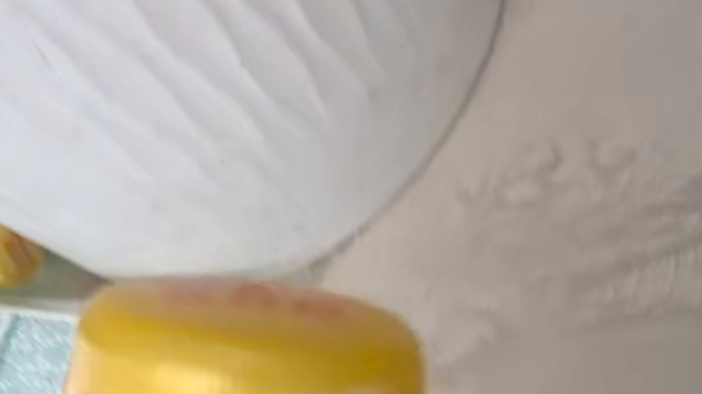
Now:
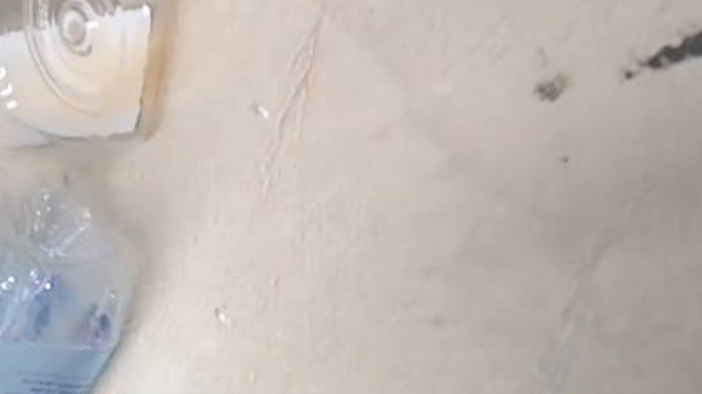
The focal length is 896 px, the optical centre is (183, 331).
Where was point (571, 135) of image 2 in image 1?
out of view
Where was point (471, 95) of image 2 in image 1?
out of view
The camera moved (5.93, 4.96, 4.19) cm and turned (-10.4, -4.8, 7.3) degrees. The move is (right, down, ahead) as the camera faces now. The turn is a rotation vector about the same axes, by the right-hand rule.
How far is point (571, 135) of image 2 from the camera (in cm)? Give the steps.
In image 1: out of view, so can't triangulate
Depth ≈ 18.5 cm
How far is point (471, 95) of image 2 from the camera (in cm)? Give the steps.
In image 1: out of view, so can't triangulate
Depth ≈ 20.1 cm
